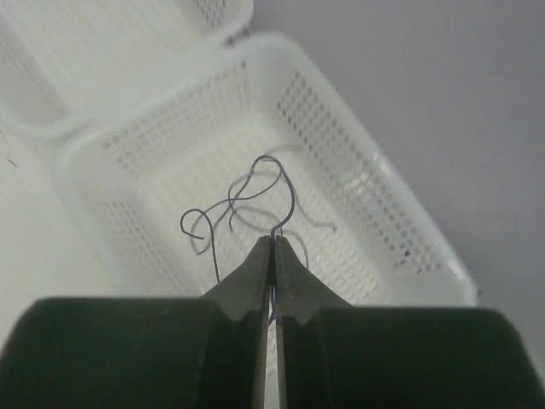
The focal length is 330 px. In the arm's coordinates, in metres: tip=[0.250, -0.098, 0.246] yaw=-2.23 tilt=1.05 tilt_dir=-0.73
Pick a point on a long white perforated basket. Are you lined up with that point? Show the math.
Long white perforated basket: at (80, 60)
Where the gripper would land if lowered straight down: (249, 253)
Offset right in the picture ~ -0.214 m
Offset up in the picture ~ 0.238 m
Picture right, in the arm's axes = (cos(yaw), sin(yaw)) = (cos(-2.23), sin(-2.23)) = (-0.612, -0.790)
Picture up, in the arm's axes = (-sin(yaw), cos(yaw)) = (0.790, -0.612)
Move = offset right * picture right + offset up * picture up = -0.214 * (-0.612, -0.790) + 0.238 * (0.790, -0.612) = (0.319, 0.023) m
New position = tip + move = (0.250, -0.098) + (0.319, 0.023) = (0.569, -0.075) m
Length of the move = sqrt(0.319**2 + 0.023**2) = 0.320 m
Lined up (within 0.02 m)? 0.320 >= 0.02, so no
